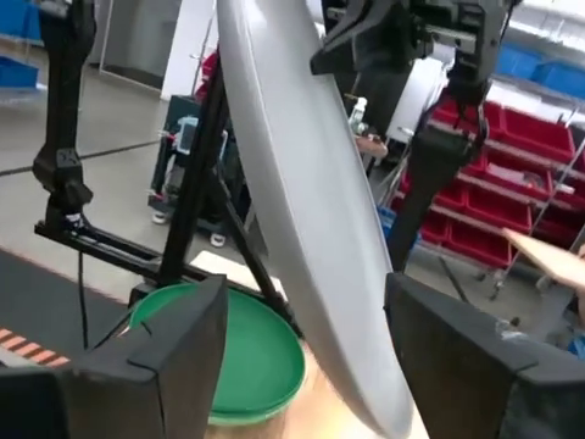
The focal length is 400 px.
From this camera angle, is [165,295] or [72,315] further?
[72,315]

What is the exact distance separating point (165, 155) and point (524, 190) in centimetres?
272.6

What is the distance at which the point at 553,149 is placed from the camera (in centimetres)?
308.5

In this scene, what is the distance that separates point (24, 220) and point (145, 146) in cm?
202.8

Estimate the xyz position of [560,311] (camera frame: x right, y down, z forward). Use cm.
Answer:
(146.0, 50.4, 222.2)

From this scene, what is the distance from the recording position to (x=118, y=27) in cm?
479.1

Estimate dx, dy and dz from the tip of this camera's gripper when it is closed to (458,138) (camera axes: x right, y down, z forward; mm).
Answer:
(229, -133, 454)

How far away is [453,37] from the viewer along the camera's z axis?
29.1 cm

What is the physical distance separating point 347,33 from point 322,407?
495mm

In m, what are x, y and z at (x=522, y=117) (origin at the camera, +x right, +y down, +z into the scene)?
(1.811, -0.806, 3.200)

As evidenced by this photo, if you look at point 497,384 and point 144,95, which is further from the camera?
point 144,95

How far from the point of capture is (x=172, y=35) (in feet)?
15.51

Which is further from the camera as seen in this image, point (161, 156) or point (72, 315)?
point (161, 156)

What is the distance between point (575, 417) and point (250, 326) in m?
0.57

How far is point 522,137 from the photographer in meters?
3.14

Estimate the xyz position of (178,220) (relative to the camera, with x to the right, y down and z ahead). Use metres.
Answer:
(-0.197, 0.001, 0.663)

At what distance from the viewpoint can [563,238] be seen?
3.51m

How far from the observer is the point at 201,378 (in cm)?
8.0

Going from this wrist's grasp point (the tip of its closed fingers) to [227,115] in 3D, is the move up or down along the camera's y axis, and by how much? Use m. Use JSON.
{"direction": "up", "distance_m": 0.182}

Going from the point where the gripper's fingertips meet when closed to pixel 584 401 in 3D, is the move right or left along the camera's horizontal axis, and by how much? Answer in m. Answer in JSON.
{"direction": "right", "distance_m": 0.031}

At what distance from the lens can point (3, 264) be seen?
5.757 ft

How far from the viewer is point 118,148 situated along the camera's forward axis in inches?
145.62

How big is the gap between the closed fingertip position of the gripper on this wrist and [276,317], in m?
0.52

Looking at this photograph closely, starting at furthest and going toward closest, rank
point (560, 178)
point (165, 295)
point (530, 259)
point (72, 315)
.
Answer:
1. point (560, 178)
2. point (530, 259)
3. point (72, 315)
4. point (165, 295)

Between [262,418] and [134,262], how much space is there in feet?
1.27

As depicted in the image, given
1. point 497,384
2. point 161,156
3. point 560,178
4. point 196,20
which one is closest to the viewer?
point 497,384

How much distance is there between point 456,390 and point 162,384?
5.2 centimetres
